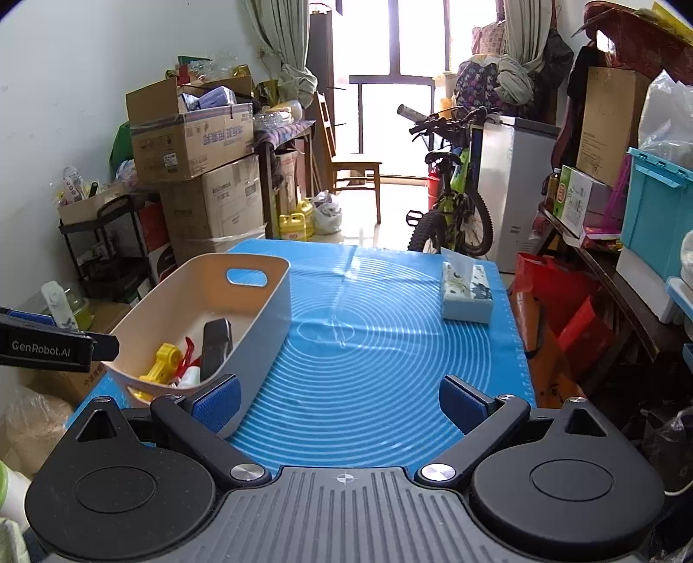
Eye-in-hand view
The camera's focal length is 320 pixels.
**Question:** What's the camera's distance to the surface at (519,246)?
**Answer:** Depth: 148 centimetres.

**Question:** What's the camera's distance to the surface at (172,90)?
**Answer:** Depth: 75 centimetres.

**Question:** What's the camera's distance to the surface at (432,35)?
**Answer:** Depth: 221 centimetres.

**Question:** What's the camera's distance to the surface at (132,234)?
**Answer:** Depth: 108 centimetres.

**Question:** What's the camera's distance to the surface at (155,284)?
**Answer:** Depth: 122 centimetres.

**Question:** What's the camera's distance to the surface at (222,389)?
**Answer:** Depth: 11 centimetres.

